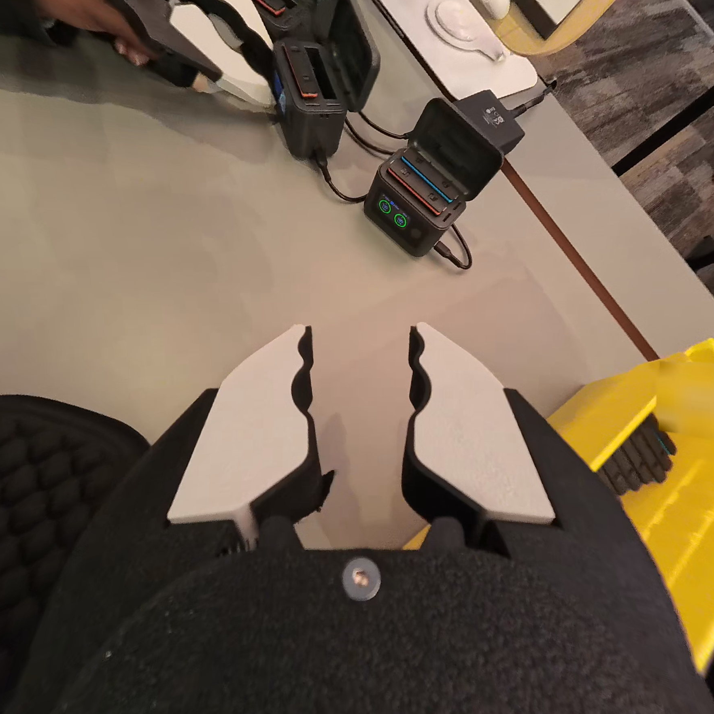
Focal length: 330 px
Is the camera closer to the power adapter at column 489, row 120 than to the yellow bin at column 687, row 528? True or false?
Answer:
false
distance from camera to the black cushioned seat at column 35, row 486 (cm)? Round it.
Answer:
18
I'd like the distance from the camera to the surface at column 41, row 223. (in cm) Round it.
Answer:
23
